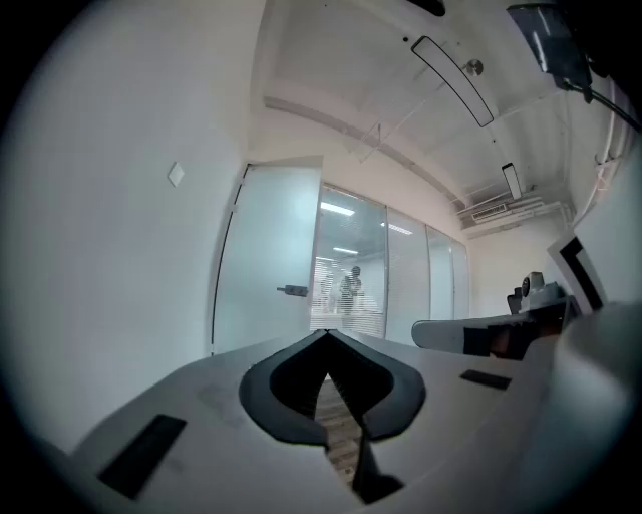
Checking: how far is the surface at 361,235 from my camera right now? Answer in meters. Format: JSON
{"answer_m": 1.888}

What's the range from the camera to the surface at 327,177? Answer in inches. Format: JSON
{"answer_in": 71.6}

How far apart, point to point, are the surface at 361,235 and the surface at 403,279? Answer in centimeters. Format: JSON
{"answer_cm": 93.0}

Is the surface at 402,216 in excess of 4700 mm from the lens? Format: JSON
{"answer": false}

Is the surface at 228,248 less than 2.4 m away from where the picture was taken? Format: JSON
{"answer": true}

